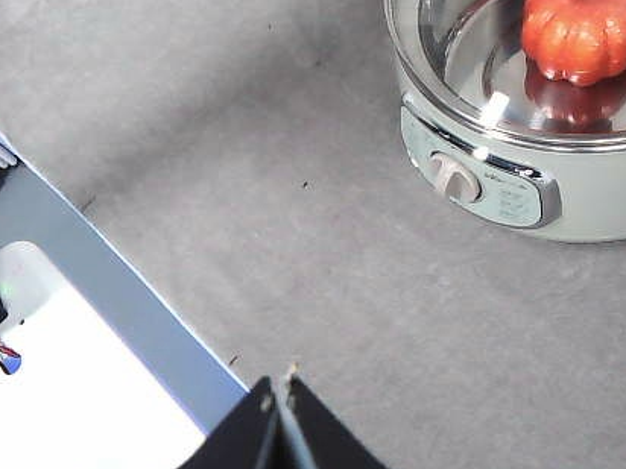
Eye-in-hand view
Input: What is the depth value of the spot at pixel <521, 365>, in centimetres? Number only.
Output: 46.5
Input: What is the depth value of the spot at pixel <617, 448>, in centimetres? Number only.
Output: 42.9
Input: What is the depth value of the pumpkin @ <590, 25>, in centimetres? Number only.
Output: 44.0
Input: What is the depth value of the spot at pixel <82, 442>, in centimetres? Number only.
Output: 52.5
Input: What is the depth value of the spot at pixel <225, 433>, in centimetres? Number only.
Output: 10.2
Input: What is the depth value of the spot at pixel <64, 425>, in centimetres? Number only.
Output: 53.5
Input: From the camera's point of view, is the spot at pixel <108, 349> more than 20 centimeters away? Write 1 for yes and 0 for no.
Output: 1
